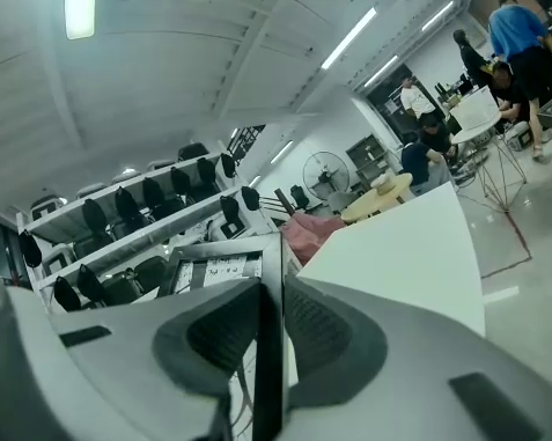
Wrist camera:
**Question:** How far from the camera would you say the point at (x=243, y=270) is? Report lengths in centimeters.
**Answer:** The point at (x=243, y=270) lies at roughly 13.1 cm from the camera.

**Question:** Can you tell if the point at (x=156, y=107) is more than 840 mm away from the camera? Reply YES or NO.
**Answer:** YES

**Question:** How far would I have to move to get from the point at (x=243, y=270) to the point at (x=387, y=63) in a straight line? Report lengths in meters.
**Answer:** Going straight from the point at (x=243, y=270) to the point at (x=387, y=63) covers 5.531 m.

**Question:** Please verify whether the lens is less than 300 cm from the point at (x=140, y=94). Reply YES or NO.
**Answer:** YES

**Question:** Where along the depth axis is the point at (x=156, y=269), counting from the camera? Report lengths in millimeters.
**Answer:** Seen from the camera, the point at (x=156, y=269) lies at a depth of 1289 mm.

